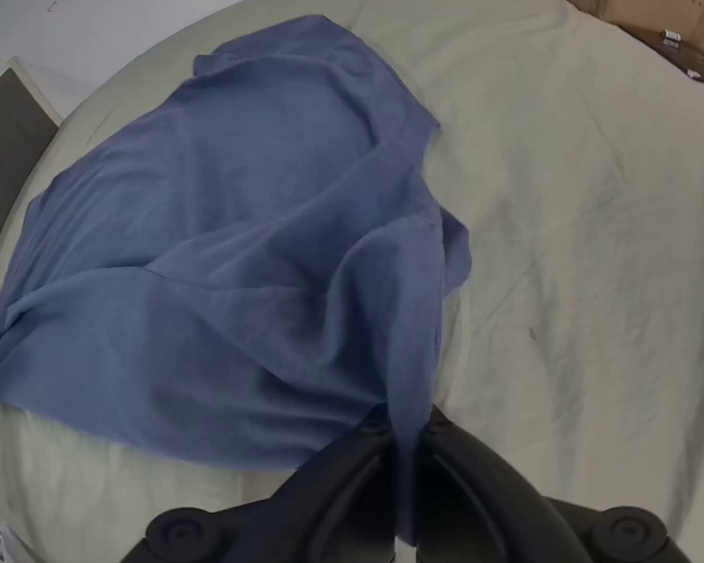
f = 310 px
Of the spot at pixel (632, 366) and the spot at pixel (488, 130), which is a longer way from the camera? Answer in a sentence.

The spot at pixel (488, 130) is farther.

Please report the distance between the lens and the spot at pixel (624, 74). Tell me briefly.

18.8 centimeters from the camera.

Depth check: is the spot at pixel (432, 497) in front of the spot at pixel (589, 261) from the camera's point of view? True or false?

true

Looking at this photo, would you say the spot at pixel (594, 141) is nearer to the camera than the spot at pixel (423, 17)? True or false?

true

